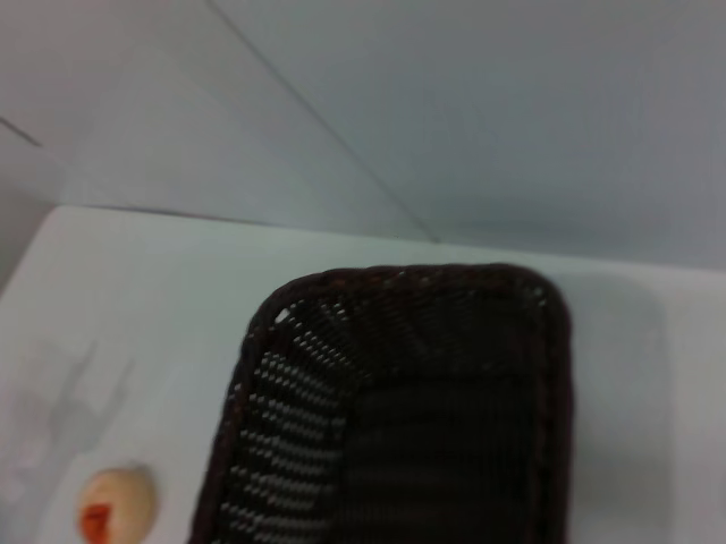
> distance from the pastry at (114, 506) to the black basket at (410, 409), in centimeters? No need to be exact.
23 cm
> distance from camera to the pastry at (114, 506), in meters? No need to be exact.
0.50 m
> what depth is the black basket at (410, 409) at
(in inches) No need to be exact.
18 in
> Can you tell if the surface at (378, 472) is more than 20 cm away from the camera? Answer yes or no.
Yes
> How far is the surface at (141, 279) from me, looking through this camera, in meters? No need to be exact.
0.69 m
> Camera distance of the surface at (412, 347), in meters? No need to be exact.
0.43 m
